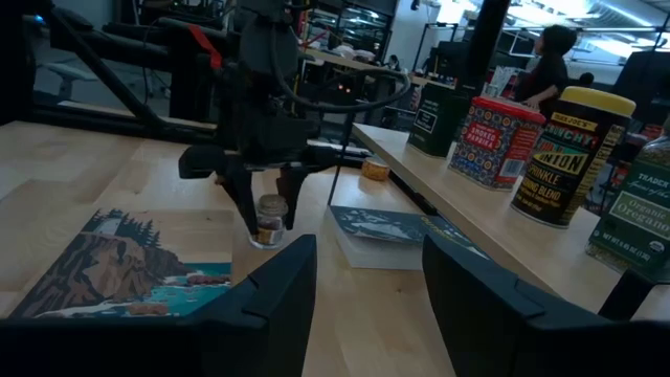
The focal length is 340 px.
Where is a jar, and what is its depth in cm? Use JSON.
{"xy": [270, 207], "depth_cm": 40.8}
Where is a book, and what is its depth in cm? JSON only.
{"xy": [380, 236], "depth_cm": 46.5}
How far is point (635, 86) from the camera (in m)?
2.10
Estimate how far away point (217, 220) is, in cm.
41.8
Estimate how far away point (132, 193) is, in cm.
46.0
